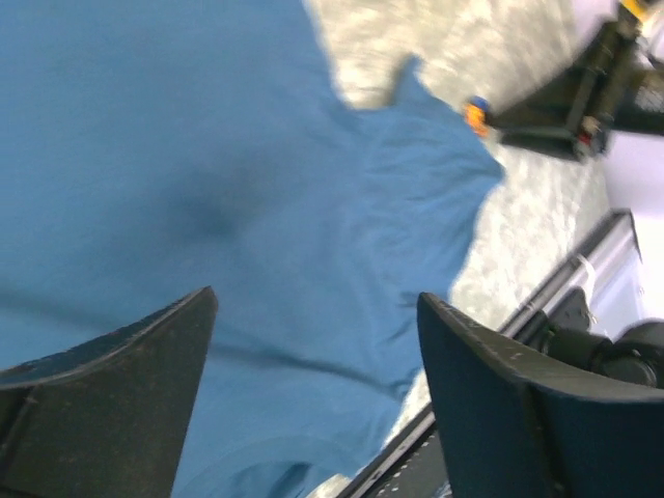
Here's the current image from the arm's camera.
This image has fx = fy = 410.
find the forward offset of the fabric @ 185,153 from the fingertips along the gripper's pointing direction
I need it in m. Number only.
0.132
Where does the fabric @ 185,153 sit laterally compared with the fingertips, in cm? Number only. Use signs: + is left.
8.9
